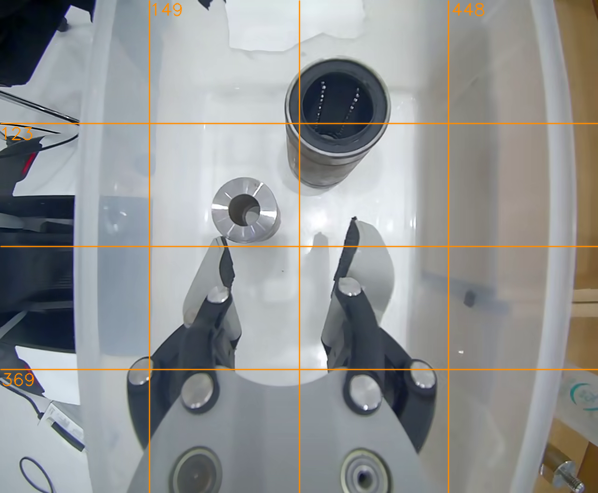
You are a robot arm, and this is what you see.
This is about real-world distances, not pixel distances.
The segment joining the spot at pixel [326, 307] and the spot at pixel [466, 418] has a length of 0.106 m.
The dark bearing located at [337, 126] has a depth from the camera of 0.155 m.
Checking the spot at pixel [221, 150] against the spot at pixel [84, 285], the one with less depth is the spot at pixel [84, 285].
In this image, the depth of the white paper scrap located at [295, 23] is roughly 0.177 m.
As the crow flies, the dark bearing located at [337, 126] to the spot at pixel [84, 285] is 0.163 m.
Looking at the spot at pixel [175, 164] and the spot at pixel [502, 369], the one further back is the spot at pixel [175, 164].
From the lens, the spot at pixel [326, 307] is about 0.177 m away.
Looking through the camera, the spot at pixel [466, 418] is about 0.114 m away.
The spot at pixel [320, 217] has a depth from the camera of 0.176 m.
